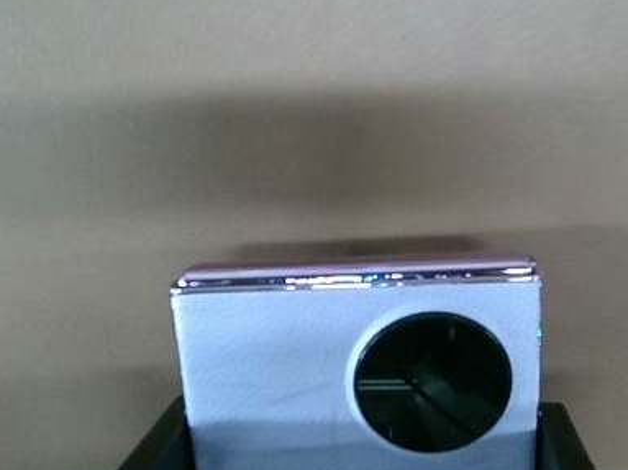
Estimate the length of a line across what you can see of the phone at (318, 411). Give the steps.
Actual span ~ 7.2 cm
Endpoints: (187, 411), (535, 411)
Span in pixels = 535 - 187 = 348 px
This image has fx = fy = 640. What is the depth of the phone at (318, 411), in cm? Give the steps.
Distance = focal length * actual span / span in pixels = 640 * 7.2 / 348 = 13.2 cm
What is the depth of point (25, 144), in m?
0.156
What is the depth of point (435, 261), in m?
0.128
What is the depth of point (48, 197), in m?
0.159
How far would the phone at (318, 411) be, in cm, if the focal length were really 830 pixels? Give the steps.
Distance = focal length * actual span / span in pixels = 830 * 7.2 / 348 = 17.2 cm
